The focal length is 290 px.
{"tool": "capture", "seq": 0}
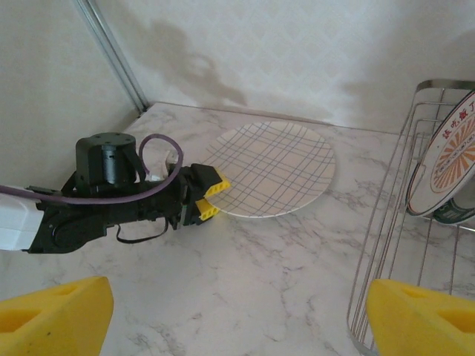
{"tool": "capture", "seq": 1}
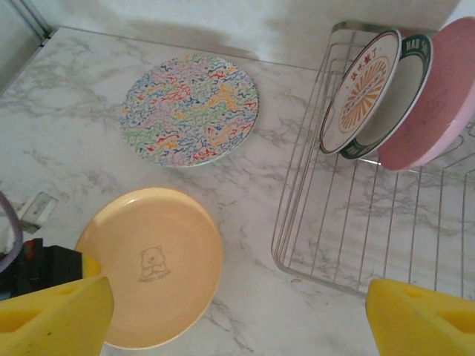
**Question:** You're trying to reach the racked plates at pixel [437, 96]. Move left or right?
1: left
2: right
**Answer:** 2

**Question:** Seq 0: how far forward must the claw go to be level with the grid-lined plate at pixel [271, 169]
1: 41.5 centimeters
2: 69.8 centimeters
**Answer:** 1

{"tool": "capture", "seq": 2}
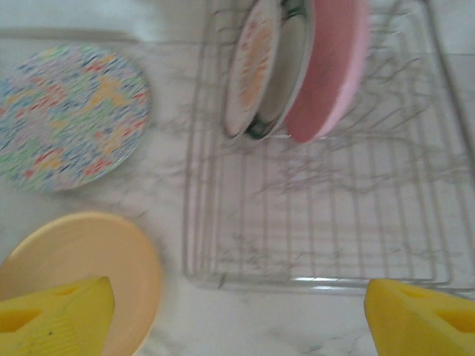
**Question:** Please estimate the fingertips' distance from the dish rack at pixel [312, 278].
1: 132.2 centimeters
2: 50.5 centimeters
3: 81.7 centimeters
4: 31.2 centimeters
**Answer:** 4

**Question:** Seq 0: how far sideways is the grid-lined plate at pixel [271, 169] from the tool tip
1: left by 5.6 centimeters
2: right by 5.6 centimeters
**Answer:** 2

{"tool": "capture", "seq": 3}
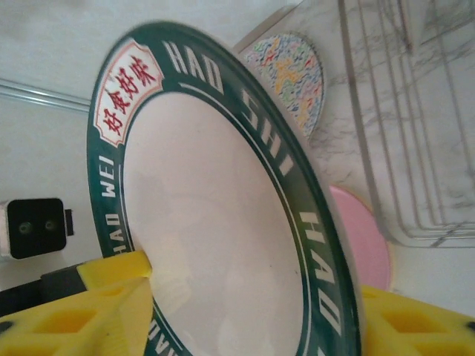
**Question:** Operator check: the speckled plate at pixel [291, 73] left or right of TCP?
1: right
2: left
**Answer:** 1

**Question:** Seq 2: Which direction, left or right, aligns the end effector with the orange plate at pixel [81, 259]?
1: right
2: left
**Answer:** 2

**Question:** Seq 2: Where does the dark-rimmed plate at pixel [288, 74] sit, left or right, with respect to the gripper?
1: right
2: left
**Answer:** 1

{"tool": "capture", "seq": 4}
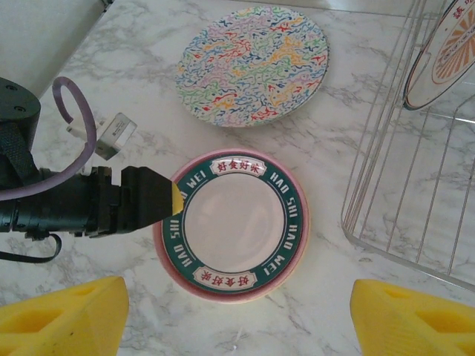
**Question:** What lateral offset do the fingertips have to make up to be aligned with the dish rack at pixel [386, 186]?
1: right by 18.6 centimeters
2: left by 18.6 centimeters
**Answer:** 1

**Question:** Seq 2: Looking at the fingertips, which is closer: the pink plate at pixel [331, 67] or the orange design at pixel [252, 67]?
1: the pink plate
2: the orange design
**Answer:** 1

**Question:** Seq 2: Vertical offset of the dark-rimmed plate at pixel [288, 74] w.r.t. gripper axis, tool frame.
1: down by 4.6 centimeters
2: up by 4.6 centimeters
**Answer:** 2

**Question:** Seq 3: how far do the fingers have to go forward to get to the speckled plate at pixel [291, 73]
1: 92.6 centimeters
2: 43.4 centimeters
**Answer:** 2

